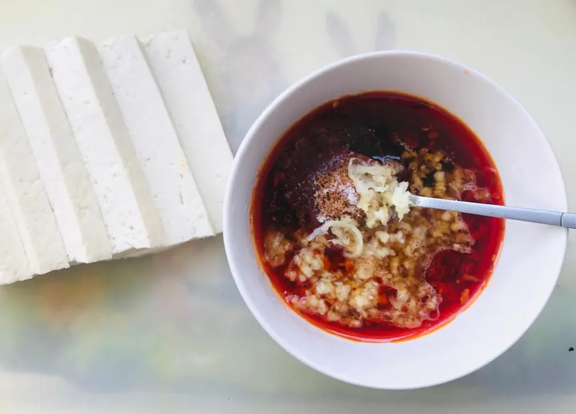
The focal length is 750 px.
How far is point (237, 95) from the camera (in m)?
0.31
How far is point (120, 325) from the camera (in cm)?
31.5
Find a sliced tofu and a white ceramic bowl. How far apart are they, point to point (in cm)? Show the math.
Sliced tofu: pixel (105, 146), depth ≈ 29.8 cm
White ceramic bowl: pixel (518, 248), depth ≈ 27.2 cm
Difference across the image ≈ 16.0 cm
Depth difference = 29.8 - 27.2 = 2.6 cm
Distance = √(difference across the image² + depth difference²) = √(16.0² + 2.6²) = 16.2 cm
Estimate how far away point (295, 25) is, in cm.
31.2
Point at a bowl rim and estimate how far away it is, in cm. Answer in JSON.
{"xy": [271, 111], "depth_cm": 25.8}
